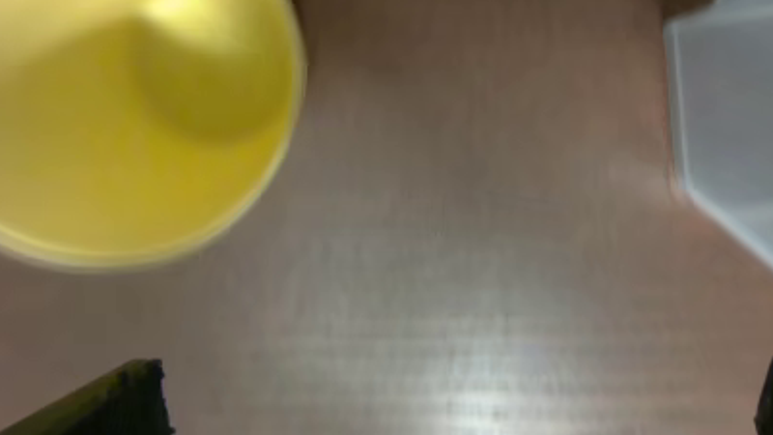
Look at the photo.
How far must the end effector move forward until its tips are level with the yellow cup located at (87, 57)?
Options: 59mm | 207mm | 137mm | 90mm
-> 90mm
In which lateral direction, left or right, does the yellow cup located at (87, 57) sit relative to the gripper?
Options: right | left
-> left
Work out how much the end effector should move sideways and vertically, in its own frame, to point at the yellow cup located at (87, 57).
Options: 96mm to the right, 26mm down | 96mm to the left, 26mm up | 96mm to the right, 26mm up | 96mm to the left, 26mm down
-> 96mm to the left, 26mm up
